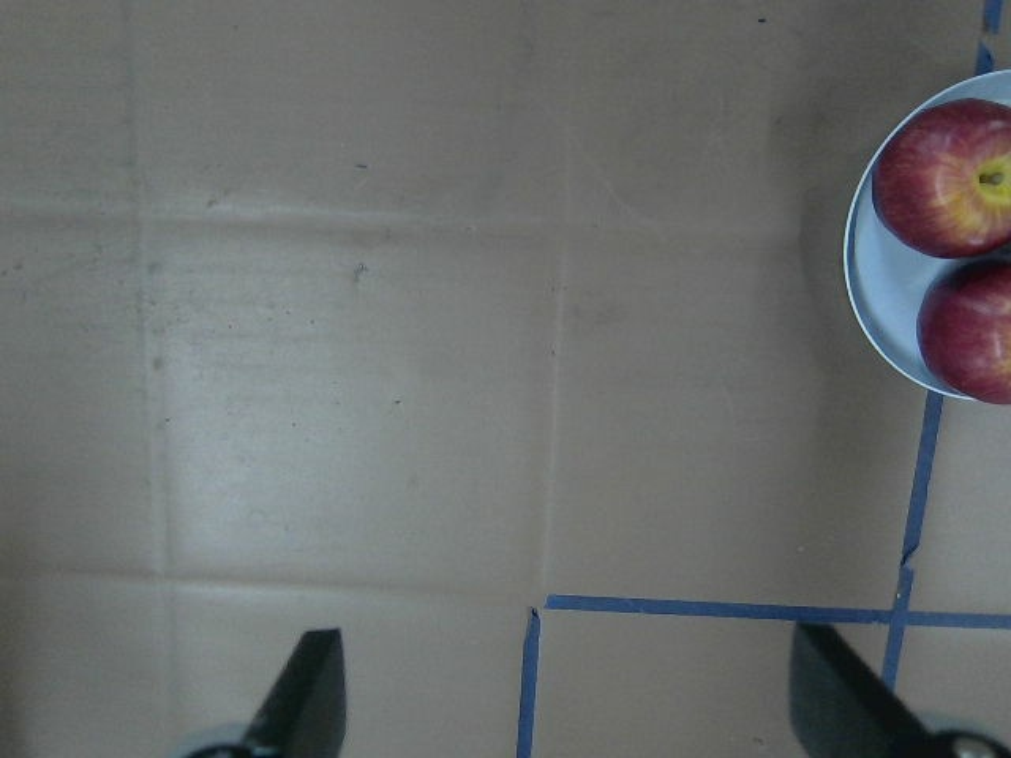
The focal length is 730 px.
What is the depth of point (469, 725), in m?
0.494
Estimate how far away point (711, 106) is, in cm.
41.4
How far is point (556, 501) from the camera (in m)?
0.461
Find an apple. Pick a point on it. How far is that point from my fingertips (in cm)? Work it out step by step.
Where the fingertips would meet: pixel (563, 645), depth ≈ 16.0 cm
Apple: pixel (942, 172), depth ≈ 35.4 cm
Ahead = object depth - fingertip depth = 35.4 - 16.0 = 19.4 cm
Right of the fingertips ≈ 19.8 cm
Down from the fingertips ≈ -15.9 cm
Straight-line distance = √(ahead² + right² + down²) = √(19.4² + 19.8² + (-15.9)²) = 32.0 cm
